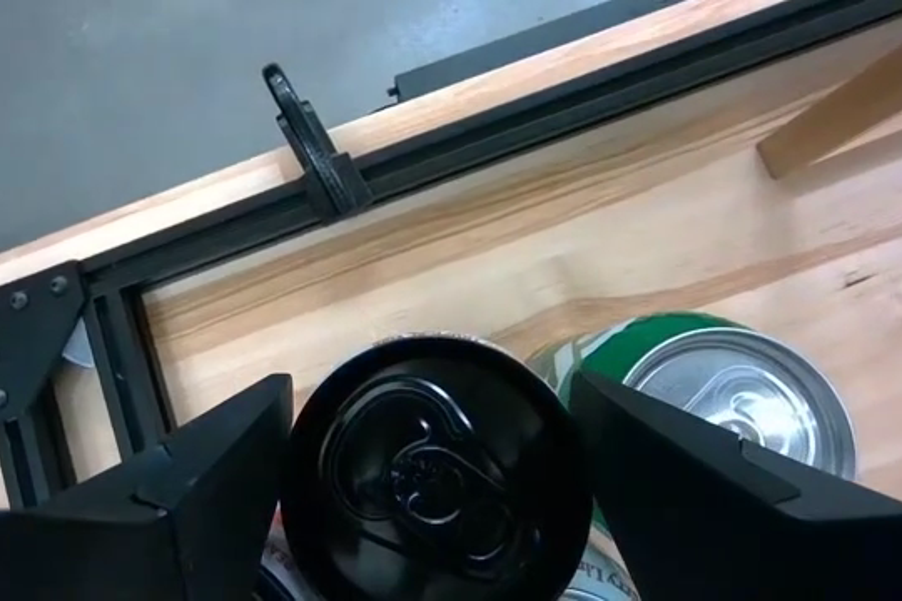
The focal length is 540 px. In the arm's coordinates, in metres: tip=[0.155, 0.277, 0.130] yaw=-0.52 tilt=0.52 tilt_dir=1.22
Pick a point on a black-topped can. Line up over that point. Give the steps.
Black-topped can: at (431, 459)
Spot straight below the gripper: (437, 399)
Error right in the image ≈ -0.002 m
Error up in the image ≈ -0.011 m
Image right, in the arm's axes = (cos(yaw), sin(yaw)) = (cos(-0.52), sin(-0.52)) = (0.868, -0.497)
Image up, in the arm's axes = (-sin(yaw), cos(yaw)) = (0.497, 0.868)
Move = error right × image right + error up × image up = -0.002 × (0.868, -0.497) + (-0.011) × (0.497, 0.868) = (-0.007, -0.009) m
Target = tip + move = (0.155, 0.277) + (-0.007, -0.009) = (0.148, 0.268) m
Length of the move = √((-0.007)² + (-0.009)²) = 0.011 m
Lined up to begin with (within 0.02 m)? 0.011 < 0.02, so yes
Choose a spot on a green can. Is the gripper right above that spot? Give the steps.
Green can: at (719, 393)
Spot straight below the gripper: (437, 399)
Error right in the image ≈ 0.062 m
Error up in the image ≈ 0.001 m
Image right, in the arm's axes = (cos(yaw), sin(yaw)) = (cos(-0.52), sin(-0.52)) = (0.868, -0.497)
Image up, in the arm's axes = (-sin(yaw), cos(yaw)) = (0.497, 0.868)
Move = error right × image right + error up × image up = 0.062 × (0.868, -0.497) + 0.001 × (0.497, 0.868) = (0.054, -0.030) m
Target = tip + move = (0.155, 0.277) + (0.054, -0.030) = (0.209, 0.247) m
Length of the move = √(0.054² + (-0.030)²) = 0.062 m
Lined up (within 0.02 m)? 0.062 ≥ 0.02, so no
